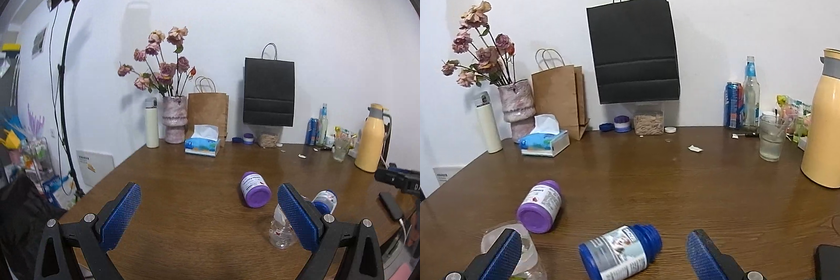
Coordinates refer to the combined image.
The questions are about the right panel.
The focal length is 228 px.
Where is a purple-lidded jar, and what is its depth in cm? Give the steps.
Pixel: (540, 205)
Endpoints: (524, 198), (557, 214)
Span in pixels = √((557 - 524)² + (214 - 198)²) = 37 px
Physical span ≈ 6.2 cm
Depth = focal length · physical span / span in pixels = 228 · 6.2 / 37 = 38.2 cm
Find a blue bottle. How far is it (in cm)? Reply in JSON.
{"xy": [620, 255], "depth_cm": 24.6}
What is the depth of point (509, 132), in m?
0.928
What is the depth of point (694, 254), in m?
0.100
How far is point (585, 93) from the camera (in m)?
0.808
